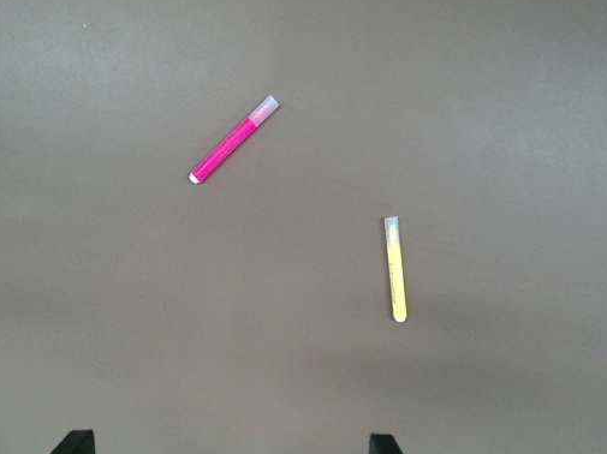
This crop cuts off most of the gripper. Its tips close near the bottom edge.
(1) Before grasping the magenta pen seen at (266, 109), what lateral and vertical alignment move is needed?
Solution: 13 mm to the right; 205 mm up
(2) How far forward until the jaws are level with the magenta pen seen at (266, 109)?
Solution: 396 mm
